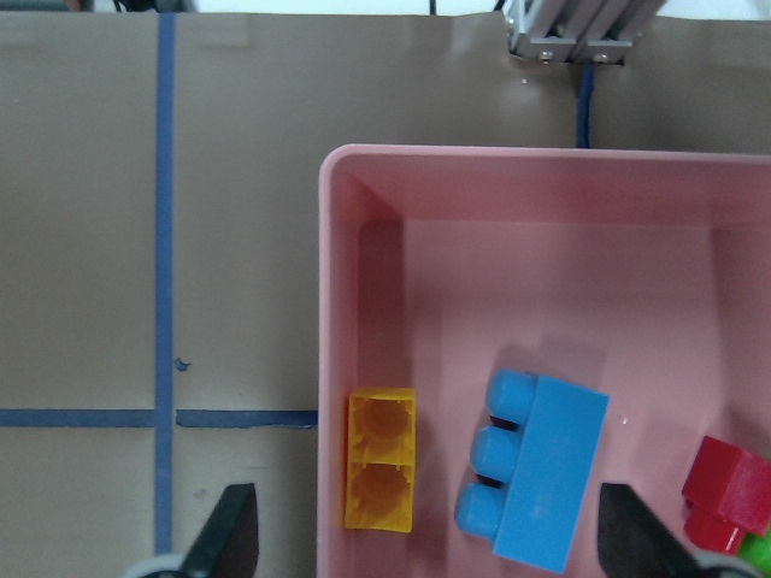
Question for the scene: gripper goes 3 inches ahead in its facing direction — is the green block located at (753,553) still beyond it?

yes

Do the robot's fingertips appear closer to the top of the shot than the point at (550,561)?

yes

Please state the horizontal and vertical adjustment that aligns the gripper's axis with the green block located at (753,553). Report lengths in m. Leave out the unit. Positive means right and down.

0.183, 0.099

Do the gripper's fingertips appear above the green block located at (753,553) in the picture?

yes

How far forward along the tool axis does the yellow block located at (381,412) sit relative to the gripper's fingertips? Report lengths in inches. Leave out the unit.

4.4

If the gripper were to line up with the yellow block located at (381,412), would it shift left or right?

left

